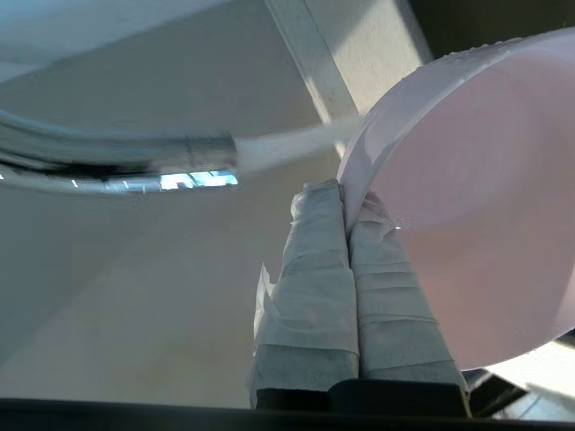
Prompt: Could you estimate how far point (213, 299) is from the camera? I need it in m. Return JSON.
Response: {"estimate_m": 0.474}

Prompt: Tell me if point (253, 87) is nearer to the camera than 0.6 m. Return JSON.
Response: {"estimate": true}

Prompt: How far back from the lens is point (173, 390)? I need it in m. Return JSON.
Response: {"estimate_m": 0.466}

